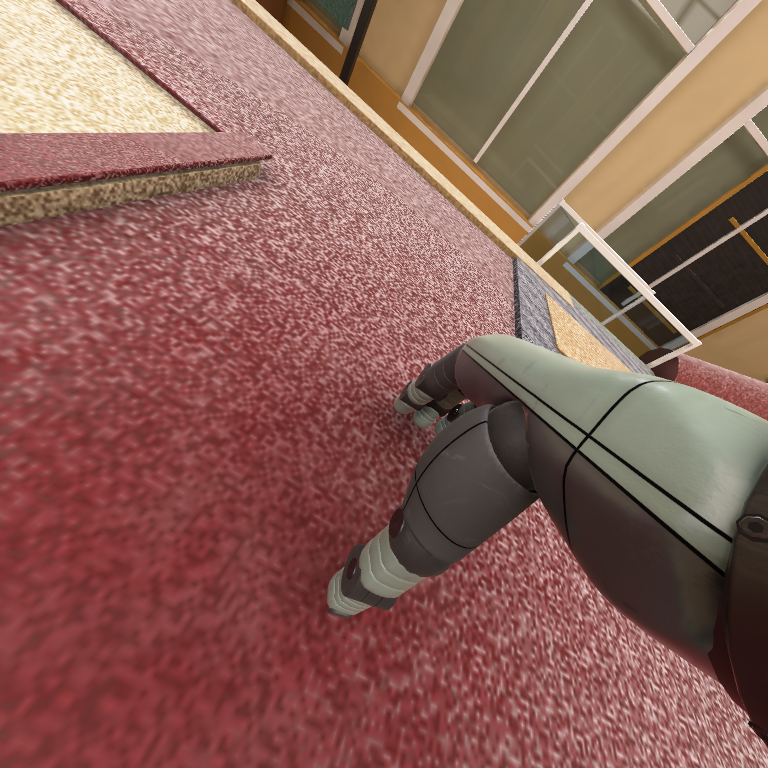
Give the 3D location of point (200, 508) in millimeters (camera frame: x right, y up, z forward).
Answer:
(-100, -68, 155)

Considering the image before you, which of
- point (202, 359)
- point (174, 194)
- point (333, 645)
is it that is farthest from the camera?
point (174, 194)

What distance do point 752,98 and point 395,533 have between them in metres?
2.97

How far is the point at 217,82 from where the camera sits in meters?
0.43

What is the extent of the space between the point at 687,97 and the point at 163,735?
10.017 ft

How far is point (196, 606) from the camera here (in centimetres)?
13.5

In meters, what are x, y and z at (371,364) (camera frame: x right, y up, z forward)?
(-0.013, 0.020, 0.287)

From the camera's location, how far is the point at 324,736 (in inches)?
5.31

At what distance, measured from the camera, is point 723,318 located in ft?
7.18

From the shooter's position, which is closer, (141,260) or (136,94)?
(141,260)

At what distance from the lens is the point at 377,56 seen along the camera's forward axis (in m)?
1.97

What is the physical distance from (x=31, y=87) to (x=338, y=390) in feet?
1.08

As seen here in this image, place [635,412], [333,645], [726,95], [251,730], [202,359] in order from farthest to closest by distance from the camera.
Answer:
[726,95] > [202,359] > [333,645] > [251,730] > [635,412]

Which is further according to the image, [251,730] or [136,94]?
[136,94]

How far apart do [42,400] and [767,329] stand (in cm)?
386.7

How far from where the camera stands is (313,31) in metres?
1.88

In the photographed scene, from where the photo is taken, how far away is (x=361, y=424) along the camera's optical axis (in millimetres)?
241

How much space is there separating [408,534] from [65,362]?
7.99 inches

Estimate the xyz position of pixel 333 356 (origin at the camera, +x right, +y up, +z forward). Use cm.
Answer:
(-4.7, 2.6, 26.5)

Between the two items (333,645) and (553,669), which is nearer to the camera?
(333,645)

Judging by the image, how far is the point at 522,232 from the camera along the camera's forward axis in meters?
2.22

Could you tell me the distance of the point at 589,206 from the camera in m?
2.12

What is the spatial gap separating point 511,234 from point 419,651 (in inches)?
104.78
